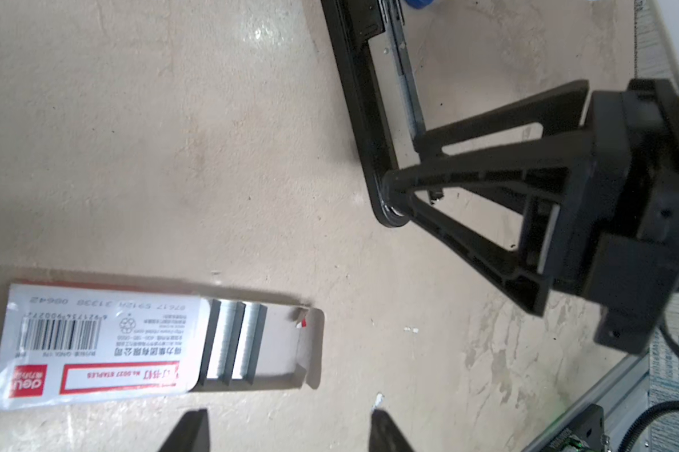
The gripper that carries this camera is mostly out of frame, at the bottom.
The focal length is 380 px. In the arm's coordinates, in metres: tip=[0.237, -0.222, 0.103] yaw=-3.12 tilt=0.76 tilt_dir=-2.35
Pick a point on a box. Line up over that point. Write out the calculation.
Box: at (91, 351)
Spot straight below the gripper: (174, 350)
Gap right in the image ≈ -0.031 m
Gap up in the image ≈ 0.005 m
Image right, in the arm's axes = (cos(yaw), sin(yaw)) = (cos(-3.12), sin(-3.12)) = (-1.000, -0.022)
Image up, in the arm's axes = (-sin(yaw), cos(yaw)) = (0.022, -1.000)
Move = gap right × image right + gap up × image up = -0.031 × (-1.000, -0.022) + 0.005 × (0.022, -1.000) = (0.031, -0.004) m
Target = tip + move = (0.237, -0.222) + (0.031, -0.004) = (0.268, -0.226) m
Length of the move = √(0.031² + (-0.004)²) = 0.031 m
Lined up before moving (within 0.02 m)? 0.031 ≥ 0.02, so no
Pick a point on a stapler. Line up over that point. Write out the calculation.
Stapler: at (357, 60)
Spot straight below the gripper: (174, 350)
Gap right in the image ≈ 0.102 m
Gap up in the image ≈ 0.136 m
Image right, in the arm's axes = (cos(yaw), sin(yaw)) = (cos(-3.12), sin(-3.12)) = (-1.000, -0.022)
Image up, in the arm's axes = (-sin(yaw), cos(yaw)) = (0.022, -1.000)
Move = gap right × image right + gap up × image up = 0.102 × (-1.000, -0.022) + 0.136 × (0.022, -1.000) = (-0.099, -0.138) m
Target = tip + move = (0.237, -0.222) + (-0.099, -0.138) = (0.138, -0.360) m
Length of the move = √((-0.099)² + (-0.138)²) = 0.170 m
Lined up before moving (within 0.02 m)? 0.170 ≥ 0.02, so no
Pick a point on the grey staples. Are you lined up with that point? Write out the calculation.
Grey staples: at (234, 343)
Spot straight below the gripper: (174, 350)
Gap right in the image ≈ 0.029 m
Gap up in the image ≈ -0.003 m
Image right, in the arm's axes = (cos(yaw), sin(yaw)) = (cos(-3.12), sin(-3.12)) = (-1.000, -0.022)
Image up, in the arm's axes = (-sin(yaw), cos(yaw)) = (0.022, -1.000)
Move = gap right × image right + gap up × image up = 0.029 × (-1.000, -0.022) + (-0.003) × (0.022, -1.000) = (-0.029, 0.002) m
Target = tip + move = (0.237, -0.222) + (-0.029, 0.002) = (0.208, -0.220) m
Length of the move = √((-0.029)² + 0.002²) = 0.029 m
Lined up (within 0.02 m)? 0.029 ≥ 0.02, so no
